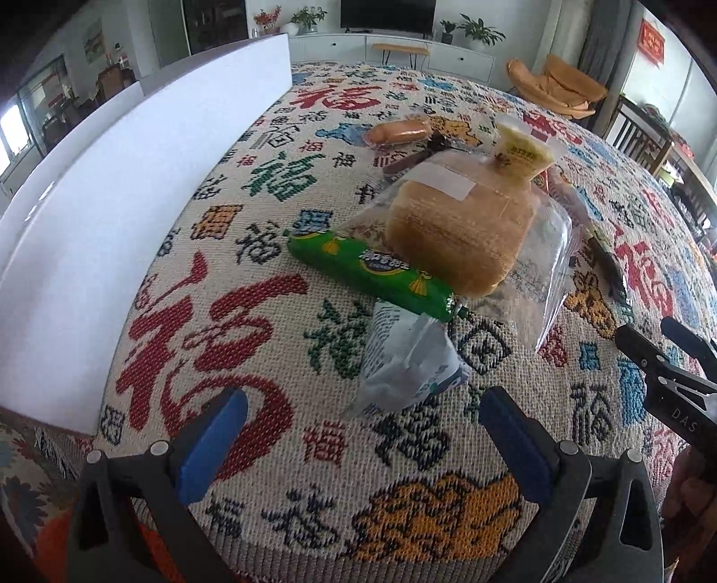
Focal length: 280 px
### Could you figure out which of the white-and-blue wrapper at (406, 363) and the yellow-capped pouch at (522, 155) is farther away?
The more distant is the yellow-capped pouch.

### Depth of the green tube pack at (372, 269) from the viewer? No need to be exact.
About 13 centimeters.

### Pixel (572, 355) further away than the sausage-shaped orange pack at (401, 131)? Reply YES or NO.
NO

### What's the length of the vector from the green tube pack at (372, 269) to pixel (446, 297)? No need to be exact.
It comes to 4 centimeters.

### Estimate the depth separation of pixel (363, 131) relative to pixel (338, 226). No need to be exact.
It's 7 centimeters deeper.

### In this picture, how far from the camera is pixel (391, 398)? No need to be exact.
I'd estimate 10 centimeters.

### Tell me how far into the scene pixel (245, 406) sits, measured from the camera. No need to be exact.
The camera is 10 centimeters from pixel (245, 406).

